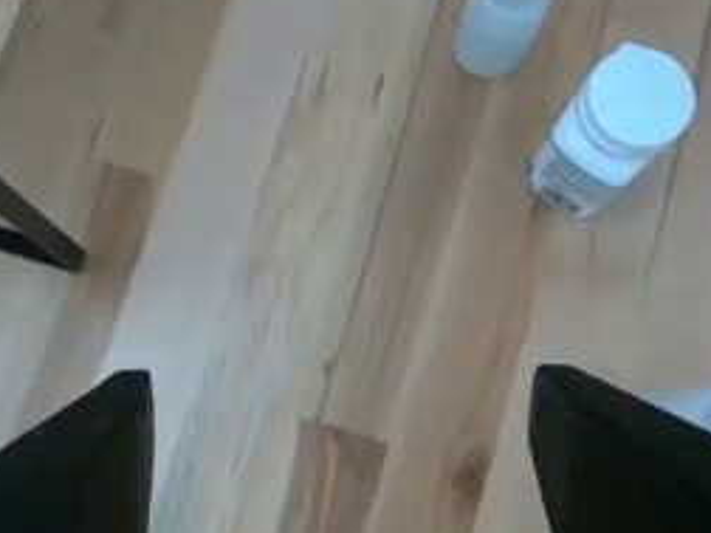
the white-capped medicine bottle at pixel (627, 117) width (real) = 3.6 centimetres
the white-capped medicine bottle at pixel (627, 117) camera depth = 33.6 centimetres
